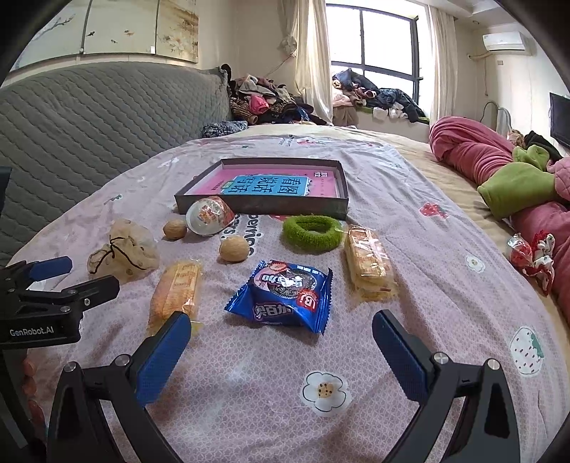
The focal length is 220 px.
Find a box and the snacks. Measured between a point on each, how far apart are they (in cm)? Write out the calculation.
Box: at (265, 197), depth ≈ 33.2 cm
Snacks: at (285, 295), depth ≈ 16.5 cm
Offset in the image plane ≈ 11.8 cm
Depth offset = 33.2 - 16.5 = 16.7 cm
Distance = √(offset in the image plane² + depth offset²) = √(11.8² + 16.7²) = 20.4 cm
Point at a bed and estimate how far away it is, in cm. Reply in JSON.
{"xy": [428, 284], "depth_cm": 19.6}
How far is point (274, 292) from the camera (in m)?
0.166
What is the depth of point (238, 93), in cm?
162.2
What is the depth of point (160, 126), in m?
0.844
